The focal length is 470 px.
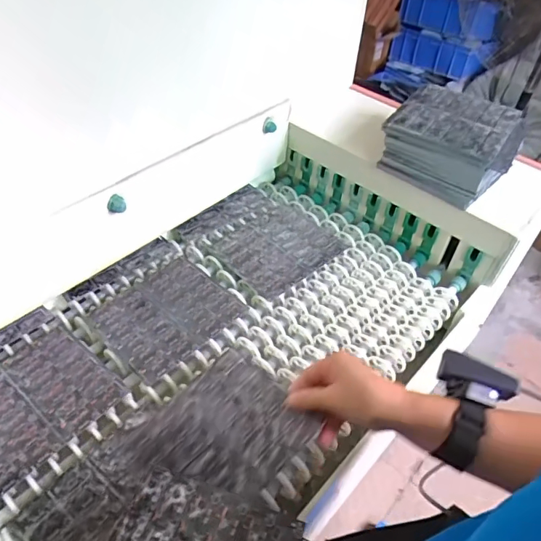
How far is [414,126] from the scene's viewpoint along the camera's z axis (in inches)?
25.86

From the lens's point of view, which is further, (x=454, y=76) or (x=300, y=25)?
(x=454, y=76)

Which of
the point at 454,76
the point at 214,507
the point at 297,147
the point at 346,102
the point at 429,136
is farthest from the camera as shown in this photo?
the point at 454,76

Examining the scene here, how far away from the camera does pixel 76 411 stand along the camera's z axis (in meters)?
0.525

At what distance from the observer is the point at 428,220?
0.724m

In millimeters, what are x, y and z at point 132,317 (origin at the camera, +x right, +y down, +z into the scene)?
(-182, 62, 623)

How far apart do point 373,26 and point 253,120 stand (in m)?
1.727

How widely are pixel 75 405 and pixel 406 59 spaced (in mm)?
2478

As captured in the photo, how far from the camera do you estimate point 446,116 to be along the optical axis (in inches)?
26.93

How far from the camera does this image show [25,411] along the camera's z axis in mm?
522

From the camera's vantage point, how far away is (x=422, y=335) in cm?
65.4

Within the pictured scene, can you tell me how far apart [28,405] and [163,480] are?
0.217 metres

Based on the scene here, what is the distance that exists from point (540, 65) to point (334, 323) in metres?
1.398

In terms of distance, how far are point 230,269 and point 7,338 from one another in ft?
0.995

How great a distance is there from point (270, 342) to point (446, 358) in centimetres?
22.9

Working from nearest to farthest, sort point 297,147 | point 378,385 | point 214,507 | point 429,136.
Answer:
point 214,507 < point 378,385 < point 429,136 < point 297,147

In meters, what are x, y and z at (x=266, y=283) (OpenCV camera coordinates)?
(-0.006, 0.018, 0.680)

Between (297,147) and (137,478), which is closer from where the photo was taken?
(137,478)

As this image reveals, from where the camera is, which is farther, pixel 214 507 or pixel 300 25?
pixel 300 25

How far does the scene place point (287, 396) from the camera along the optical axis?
50.6cm

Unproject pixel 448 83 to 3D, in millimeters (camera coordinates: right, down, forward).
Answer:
(905, -949, 2396)

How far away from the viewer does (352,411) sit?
1.528 ft

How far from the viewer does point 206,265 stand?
2.336ft
